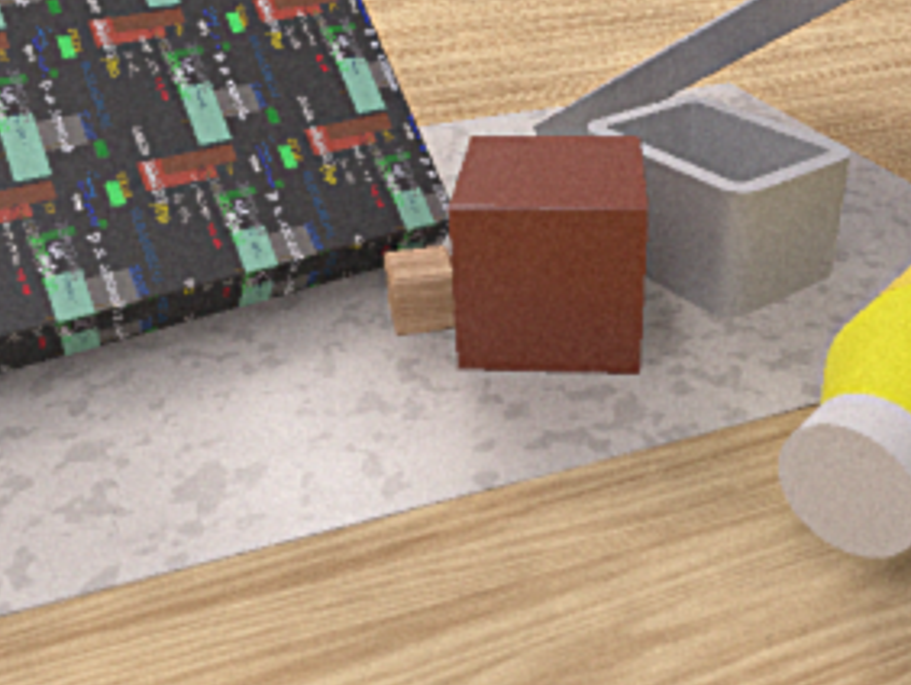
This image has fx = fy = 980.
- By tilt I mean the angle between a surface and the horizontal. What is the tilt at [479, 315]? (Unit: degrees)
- approx. 90°
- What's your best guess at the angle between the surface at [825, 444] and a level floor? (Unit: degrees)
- approx. 90°
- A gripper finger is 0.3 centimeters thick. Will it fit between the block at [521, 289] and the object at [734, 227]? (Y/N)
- Y
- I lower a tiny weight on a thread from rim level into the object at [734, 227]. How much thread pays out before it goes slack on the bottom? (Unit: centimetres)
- approx. 3.6 centimeters
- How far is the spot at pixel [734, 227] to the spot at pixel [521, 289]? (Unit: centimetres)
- approx. 6.8 centimeters
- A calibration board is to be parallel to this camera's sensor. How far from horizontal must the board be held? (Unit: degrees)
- approx. 57°
